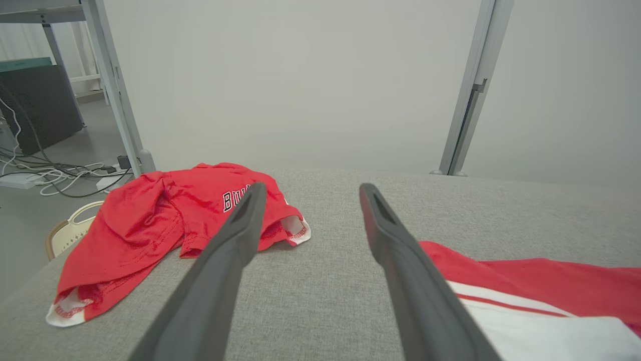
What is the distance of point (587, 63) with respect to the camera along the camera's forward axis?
548 mm

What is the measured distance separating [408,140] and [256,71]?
1.533 feet

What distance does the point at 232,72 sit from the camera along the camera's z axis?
0.676 meters

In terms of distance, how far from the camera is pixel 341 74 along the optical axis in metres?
0.641

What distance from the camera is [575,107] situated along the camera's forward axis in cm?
59.6

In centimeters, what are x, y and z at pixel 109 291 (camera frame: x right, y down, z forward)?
(-18.9, 10.6, 21.1)

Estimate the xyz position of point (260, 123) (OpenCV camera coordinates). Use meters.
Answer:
(-0.178, -0.153, 0.733)

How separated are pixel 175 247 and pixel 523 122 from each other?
2.696 ft

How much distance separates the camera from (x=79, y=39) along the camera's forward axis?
2616 mm

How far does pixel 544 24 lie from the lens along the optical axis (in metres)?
0.528

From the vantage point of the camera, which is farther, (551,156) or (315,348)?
(551,156)

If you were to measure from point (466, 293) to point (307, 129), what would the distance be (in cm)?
58.9

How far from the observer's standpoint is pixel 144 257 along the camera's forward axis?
0.243 meters

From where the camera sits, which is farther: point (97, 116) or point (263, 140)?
point (97, 116)

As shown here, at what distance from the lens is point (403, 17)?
1.852 feet

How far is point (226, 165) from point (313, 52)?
401mm

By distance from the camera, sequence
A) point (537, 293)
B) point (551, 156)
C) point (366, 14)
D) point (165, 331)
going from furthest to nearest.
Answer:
point (551, 156) → point (366, 14) → point (537, 293) → point (165, 331)

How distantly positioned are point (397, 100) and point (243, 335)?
0.625 metres

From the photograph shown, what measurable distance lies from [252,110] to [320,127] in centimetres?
20.9

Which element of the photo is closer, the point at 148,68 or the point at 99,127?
the point at 148,68

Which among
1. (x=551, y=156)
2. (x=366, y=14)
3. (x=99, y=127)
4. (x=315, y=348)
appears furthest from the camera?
(x=99, y=127)

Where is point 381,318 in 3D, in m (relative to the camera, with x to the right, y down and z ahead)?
(0.050, 0.117, 0.196)

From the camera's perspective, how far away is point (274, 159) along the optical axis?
2.574ft
